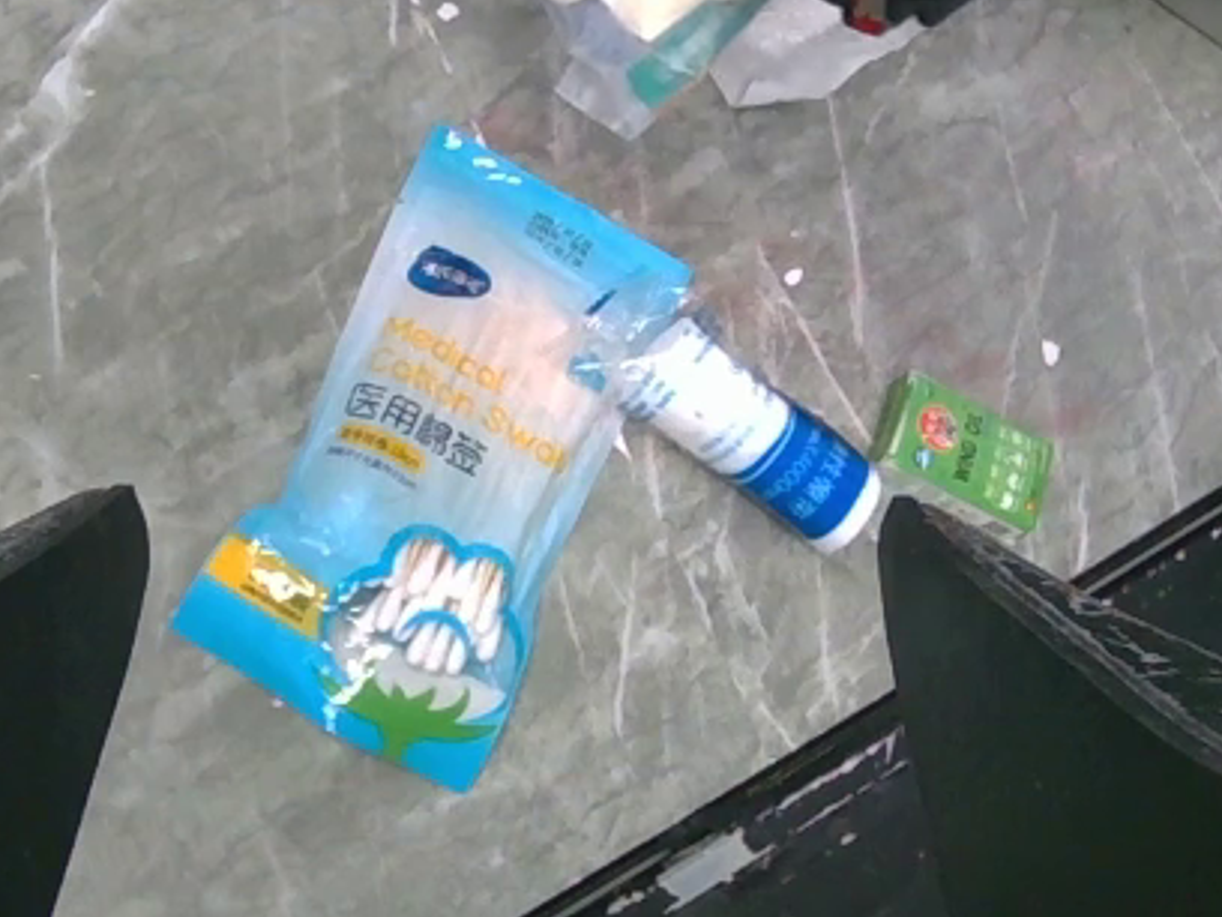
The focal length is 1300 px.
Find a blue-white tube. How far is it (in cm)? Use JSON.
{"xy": [753, 439], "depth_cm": 37.9}
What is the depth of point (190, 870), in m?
0.33
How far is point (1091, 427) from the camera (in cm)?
46.4
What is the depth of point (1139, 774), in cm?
8.3
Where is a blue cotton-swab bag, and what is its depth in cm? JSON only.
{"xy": [447, 439], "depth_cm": 36.1}
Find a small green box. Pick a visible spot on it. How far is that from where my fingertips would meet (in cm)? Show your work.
Where the fingertips would meet: pixel (506, 526), depth: about 14.9 cm
Small green box: pixel (959, 451), depth: about 41.7 cm
Forward = object depth - fingertip depth = 41.7 - 14.9 = 26.8 cm
Right of the fingertips: about 13.5 cm
Down from the fingertips: about 0.7 cm
Total distance = sqrt(forward^2 + right^2 + down^2) = sqrt(26.8^2 + 13.5^2 + 0.7^2) = 30.0 cm
